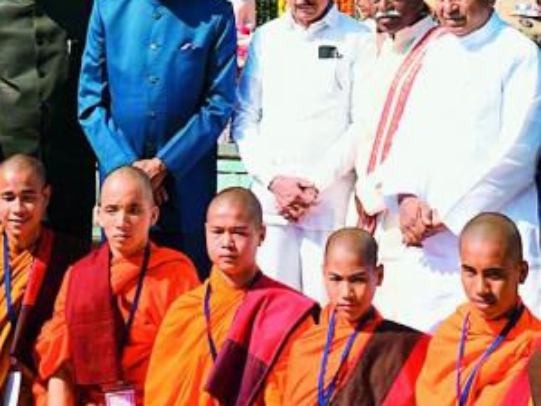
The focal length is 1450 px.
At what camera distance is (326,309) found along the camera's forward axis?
15.6 ft

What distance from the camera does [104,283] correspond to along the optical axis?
5.16m

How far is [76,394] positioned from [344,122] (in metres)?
1.50

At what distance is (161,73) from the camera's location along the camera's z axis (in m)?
5.78

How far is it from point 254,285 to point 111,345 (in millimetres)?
573

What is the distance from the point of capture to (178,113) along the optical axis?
19.1 feet

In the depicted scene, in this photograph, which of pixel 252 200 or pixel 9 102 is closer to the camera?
pixel 252 200

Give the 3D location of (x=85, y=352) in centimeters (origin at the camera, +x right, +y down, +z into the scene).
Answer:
(-65, 53, 510)

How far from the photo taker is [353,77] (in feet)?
18.8

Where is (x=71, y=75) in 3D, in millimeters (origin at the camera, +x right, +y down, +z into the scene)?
(-824, -529, 5965)

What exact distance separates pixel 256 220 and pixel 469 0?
3.68ft

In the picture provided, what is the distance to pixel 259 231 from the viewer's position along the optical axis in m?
4.98

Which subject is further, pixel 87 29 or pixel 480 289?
pixel 87 29

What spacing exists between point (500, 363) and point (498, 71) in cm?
124

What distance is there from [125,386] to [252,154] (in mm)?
1149

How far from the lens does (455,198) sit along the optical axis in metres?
5.06

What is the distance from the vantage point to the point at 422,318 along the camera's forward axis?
5.13 meters

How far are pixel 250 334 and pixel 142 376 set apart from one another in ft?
1.94

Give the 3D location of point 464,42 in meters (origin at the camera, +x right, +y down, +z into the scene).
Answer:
(0.69, -0.57, 5.24)

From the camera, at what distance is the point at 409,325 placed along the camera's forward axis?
5.16m
